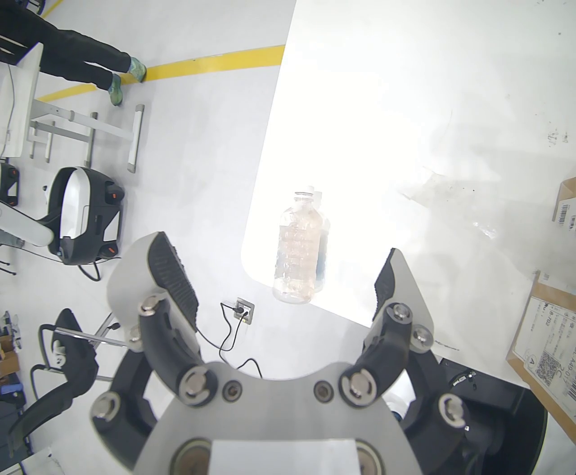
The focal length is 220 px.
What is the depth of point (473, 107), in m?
0.262
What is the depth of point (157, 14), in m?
1.407
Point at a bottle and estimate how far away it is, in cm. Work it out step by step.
Location: (300, 221)
Opposite edges: (291, 302), (305, 189)
Size in pixels = sqrt((305 - 291)^2 + (302 - 189)^2) = 114 px
True size: about 17.8 cm
Distance = focal length * true size / size in pixels = 220 * 17.8 / 114 = 34.4 cm
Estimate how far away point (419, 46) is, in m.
0.283
